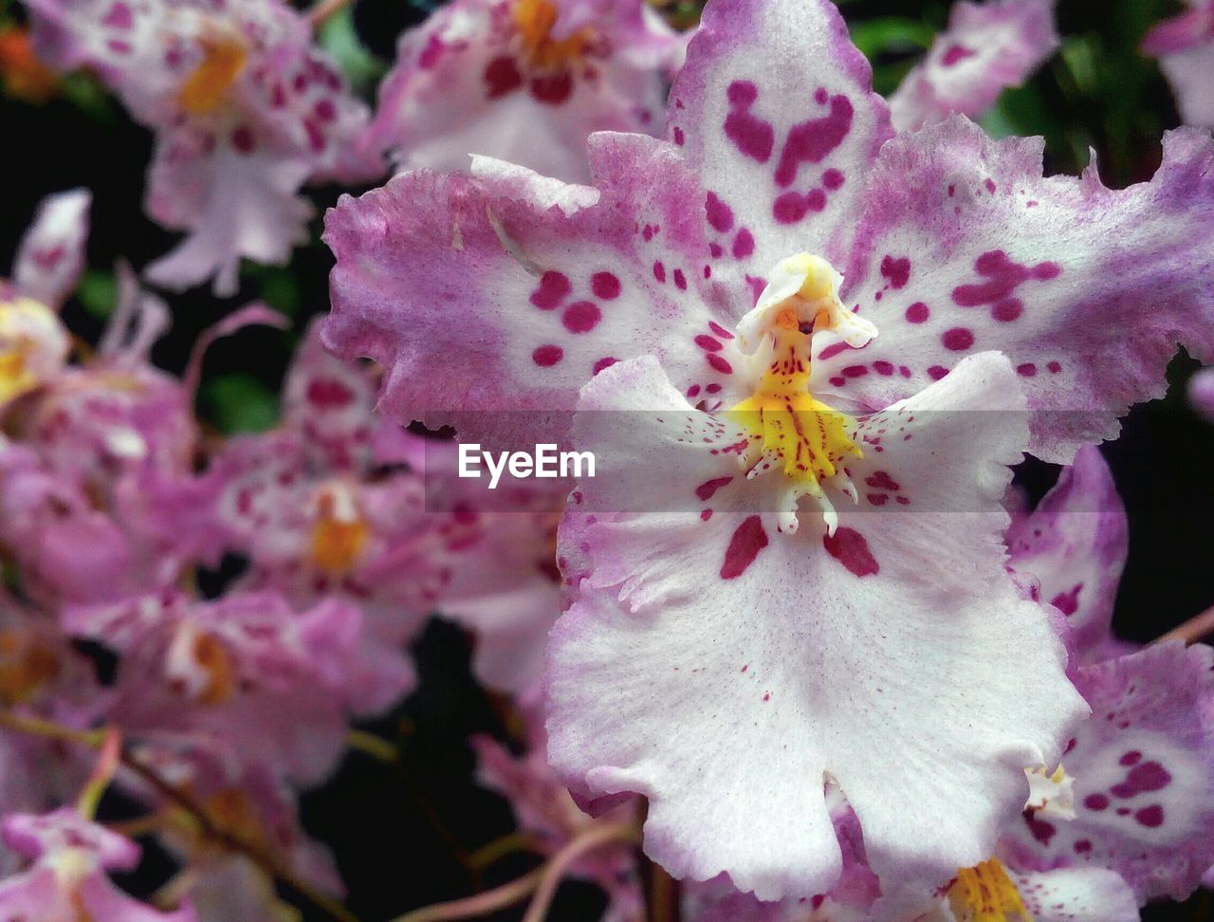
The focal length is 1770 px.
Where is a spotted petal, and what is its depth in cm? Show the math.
Location: (802, 644)
Edges: (562, 549), (1069, 731)
Apparent size = √((1069 − 562)² + (731 − 549)²) = 539 px
Physical size ≈ 4.8 cm
Distance = focal length × physical size / apparent size = 1770 × 4.8 / 539 = 15.8 cm
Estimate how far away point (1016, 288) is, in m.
0.164
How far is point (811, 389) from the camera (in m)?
0.173
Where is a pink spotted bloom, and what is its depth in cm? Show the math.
Location: (246, 672)
Edges: (65, 631), (394, 699)
Apparent size = √((394 − 65)² + (699 − 631)²) = 336 px
Physical size ≈ 4.8 cm
Distance = focal length × physical size / apparent size = 1770 × 4.8 / 336 = 25.3 cm
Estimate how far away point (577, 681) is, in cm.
15.5
